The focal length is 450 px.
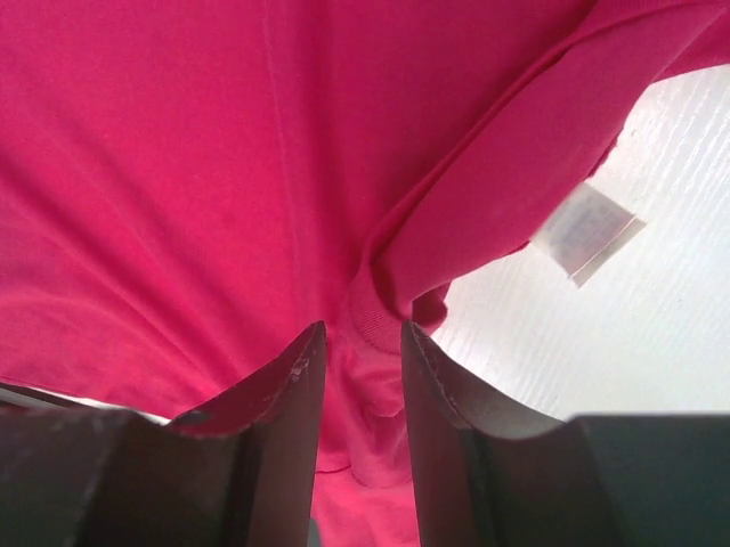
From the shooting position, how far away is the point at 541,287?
19.9cm

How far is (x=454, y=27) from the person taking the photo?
152 mm

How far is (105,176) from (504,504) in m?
0.22

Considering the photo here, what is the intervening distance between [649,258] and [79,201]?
0.27 m

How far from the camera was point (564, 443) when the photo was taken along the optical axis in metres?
0.04

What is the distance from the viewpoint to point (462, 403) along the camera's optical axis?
0.286ft

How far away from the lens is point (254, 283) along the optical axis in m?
0.22

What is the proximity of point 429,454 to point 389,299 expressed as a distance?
0.211 ft

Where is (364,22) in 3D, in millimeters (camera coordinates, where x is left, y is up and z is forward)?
(1, 91, 157)

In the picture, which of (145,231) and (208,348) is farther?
(208,348)

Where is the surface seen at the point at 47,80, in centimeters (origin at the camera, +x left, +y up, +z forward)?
(13.9, 8.7, 19.2)

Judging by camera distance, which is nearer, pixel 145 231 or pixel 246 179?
pixel 246 179

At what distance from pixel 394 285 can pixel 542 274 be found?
0.08 meters

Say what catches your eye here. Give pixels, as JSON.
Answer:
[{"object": "white label", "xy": [587, 234]}]

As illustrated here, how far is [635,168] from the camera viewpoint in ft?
0.55

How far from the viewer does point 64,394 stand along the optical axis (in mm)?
303

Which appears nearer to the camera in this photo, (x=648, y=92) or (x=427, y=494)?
(x=427, y=494)

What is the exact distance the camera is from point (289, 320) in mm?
231
